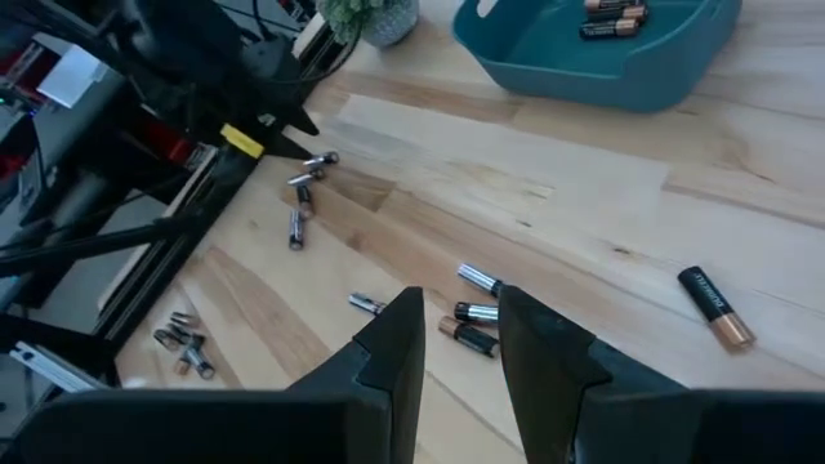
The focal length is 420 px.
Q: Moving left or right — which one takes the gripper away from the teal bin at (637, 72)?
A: left
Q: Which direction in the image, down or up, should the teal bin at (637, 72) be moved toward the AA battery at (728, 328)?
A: down
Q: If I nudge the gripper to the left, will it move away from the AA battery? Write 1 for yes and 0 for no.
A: 1
